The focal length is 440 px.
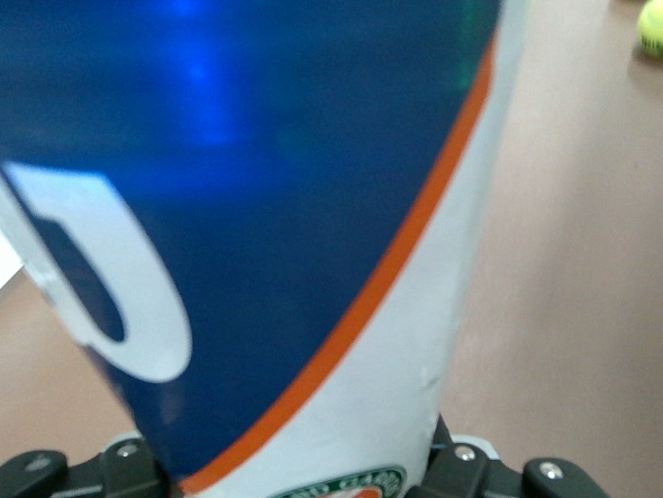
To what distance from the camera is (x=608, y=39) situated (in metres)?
0.543

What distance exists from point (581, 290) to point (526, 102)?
25.2 cm

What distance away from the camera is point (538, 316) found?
31.9 cm

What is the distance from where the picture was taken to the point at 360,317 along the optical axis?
65 mm

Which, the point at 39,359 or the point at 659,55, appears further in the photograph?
the point at 659,55

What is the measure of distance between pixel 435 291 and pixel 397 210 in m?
0.017

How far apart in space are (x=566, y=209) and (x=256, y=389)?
0.387 m

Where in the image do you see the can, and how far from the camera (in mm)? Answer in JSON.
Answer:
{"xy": [312, 208], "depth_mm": 54}

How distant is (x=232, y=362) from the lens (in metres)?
0.064

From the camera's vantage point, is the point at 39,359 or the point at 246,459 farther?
the point at 39,359

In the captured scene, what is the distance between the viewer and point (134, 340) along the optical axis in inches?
2.44

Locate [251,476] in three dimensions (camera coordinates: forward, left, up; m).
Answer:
(0.076, 0.014, -0.040)

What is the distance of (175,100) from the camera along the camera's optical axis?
45 mm

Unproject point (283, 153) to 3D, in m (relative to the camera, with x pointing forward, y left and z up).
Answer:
(0.050, 0.005, 0.011)

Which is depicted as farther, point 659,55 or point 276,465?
point 659,55

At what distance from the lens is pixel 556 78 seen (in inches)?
19.92

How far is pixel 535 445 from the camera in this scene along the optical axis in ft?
0.868

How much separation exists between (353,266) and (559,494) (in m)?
0.077
